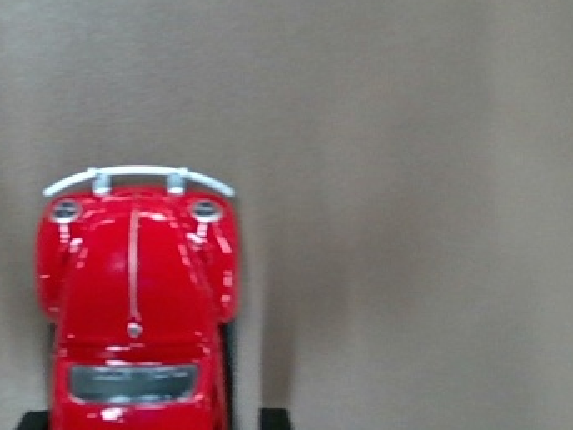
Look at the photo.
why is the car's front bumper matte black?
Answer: It isn't, it's shiny silver.
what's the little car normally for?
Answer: It's a toy for playing with or a model for display.
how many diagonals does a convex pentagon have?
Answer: Five
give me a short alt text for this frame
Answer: A red toy car seen from above on a plain grey-brown surface.
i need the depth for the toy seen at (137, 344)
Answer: 13.4 centimeters
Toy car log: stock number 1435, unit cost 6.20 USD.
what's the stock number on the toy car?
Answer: 1435
